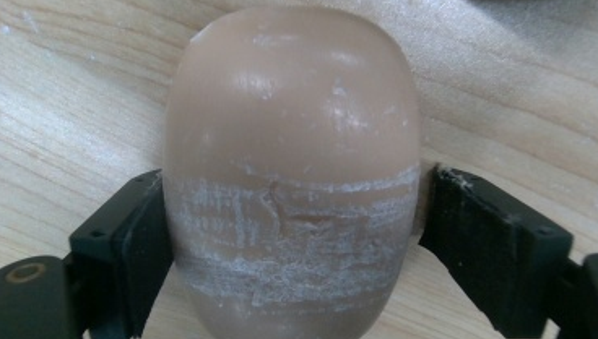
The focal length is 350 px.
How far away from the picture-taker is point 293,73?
0.204 feet

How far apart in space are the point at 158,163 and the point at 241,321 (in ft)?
0.15

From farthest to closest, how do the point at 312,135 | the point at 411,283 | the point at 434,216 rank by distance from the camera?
the point at 411,283 > the point at 434,216 > the point at 312,135

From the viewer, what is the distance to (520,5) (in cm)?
8.4

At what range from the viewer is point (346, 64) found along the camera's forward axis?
6.4 cm

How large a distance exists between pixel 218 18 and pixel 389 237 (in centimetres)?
6.1

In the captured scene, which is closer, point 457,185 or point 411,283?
point 457,185

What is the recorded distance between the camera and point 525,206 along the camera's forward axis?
0.07 metres

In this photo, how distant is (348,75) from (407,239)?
0.04 m

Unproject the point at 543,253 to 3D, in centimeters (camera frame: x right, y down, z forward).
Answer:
(4.3, 1.5, 6.4)

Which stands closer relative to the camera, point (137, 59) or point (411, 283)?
point (137, 59)

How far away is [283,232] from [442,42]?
59mm

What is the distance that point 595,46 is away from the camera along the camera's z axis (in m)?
0.09

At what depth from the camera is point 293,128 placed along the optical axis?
63mm

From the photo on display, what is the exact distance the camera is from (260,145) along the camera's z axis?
0.210 ft

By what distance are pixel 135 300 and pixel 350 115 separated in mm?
52

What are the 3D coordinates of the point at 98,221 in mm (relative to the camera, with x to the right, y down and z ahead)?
(-37, 9, 62)

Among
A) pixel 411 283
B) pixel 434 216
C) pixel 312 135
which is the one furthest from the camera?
pixel 411 283

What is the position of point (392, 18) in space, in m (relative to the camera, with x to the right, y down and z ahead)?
(0.022, -0.035, 0.084)

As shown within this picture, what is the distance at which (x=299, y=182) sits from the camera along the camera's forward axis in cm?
6.6

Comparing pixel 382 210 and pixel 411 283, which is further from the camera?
pixel 411 283

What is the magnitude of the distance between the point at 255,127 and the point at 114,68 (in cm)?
4.6

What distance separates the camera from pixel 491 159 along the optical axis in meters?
0.10
